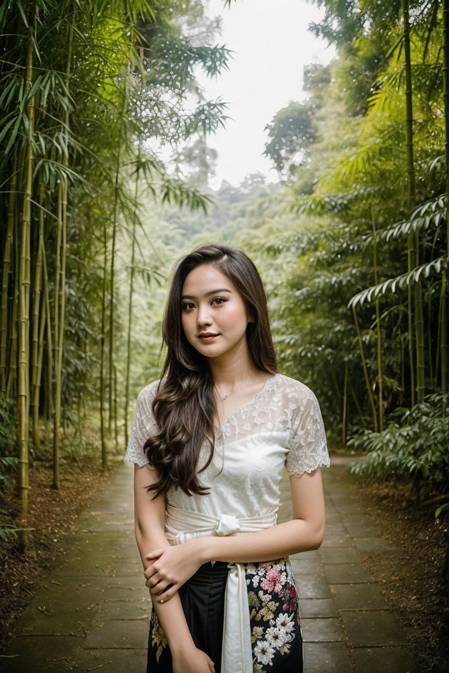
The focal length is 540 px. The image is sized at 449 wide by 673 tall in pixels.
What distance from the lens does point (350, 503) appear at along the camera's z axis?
12.3 ft

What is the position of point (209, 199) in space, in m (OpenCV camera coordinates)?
(-0.12, -1.09, 4.24)

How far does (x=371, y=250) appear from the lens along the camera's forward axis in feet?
15.2

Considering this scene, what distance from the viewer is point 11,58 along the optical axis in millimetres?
2648

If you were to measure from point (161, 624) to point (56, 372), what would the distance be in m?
2.69

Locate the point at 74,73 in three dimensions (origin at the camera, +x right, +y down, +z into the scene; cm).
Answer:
(-89, -156, 317)

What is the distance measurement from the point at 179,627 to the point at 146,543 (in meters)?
0.16

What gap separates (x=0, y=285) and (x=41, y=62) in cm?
125

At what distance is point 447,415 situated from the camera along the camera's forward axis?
8.39ft

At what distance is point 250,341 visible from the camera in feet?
3.87

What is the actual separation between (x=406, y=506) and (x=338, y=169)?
7.56 feet

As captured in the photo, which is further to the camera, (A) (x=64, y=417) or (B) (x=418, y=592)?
(A) (x=64, y=417)

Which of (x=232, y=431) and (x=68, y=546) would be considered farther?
(x=68, y=546)

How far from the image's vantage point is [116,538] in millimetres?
3139

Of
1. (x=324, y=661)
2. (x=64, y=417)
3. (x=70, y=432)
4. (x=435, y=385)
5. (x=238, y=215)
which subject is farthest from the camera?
(x=238, y=215)

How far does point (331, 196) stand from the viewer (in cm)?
445

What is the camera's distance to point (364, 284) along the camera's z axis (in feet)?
15.5

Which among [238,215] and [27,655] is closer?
[27,655]

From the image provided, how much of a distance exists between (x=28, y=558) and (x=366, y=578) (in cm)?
165

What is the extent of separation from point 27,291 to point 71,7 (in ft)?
4.88

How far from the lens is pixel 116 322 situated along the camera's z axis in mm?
6875

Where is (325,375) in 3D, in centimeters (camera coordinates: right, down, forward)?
(108, 42, 573)

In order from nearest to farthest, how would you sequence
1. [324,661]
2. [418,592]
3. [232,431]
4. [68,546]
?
[232,431] → [324,661] → [418,592] → [68,546]
